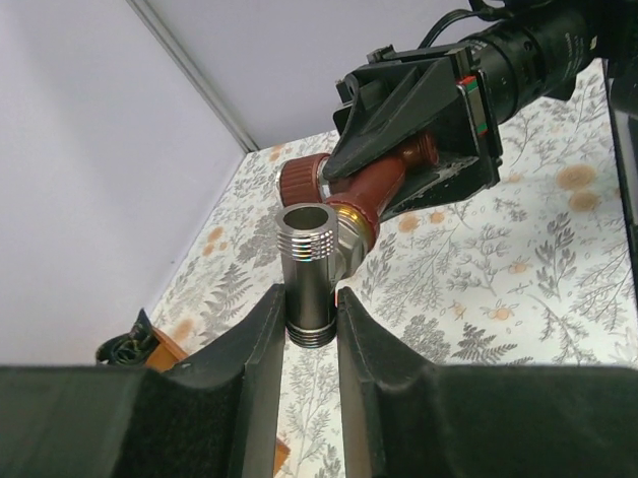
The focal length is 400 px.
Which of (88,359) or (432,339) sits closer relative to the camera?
(432,339)

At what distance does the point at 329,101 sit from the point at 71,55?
47.1 cm

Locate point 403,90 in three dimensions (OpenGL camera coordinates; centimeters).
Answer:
(4.4, 7.6, -20.3)

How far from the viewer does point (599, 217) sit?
15.99 inches

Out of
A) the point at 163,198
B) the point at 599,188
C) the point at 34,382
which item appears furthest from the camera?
the point at 163,198

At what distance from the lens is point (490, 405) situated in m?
0.032

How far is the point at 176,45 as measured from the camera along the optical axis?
2.707 ft

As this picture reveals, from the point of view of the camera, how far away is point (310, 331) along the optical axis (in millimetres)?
132

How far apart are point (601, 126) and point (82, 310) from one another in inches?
31.30

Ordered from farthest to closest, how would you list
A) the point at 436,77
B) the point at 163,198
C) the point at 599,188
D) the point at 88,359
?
the point at 163,198, the point at 88,359, the point at 599,188, the point at 436,77

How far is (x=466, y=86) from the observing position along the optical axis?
194 mm

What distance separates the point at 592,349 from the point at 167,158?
763 mm

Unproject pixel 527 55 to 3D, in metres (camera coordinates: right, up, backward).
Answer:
(0.123, 0.108, -0.230)

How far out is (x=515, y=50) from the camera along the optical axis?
0.229 m

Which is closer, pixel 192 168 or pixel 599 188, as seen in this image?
pixel 599 188

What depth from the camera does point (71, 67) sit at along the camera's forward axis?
662 millimetres

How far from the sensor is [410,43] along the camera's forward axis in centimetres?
68.5

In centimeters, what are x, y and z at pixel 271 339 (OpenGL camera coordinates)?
(-1.1, -2.4, -9.3)

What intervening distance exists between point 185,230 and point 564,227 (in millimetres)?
675

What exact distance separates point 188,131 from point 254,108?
15.9 cm

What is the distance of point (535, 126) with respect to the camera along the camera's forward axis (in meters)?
0.536

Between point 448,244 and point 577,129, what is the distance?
0.737 feet

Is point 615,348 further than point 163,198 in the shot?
No
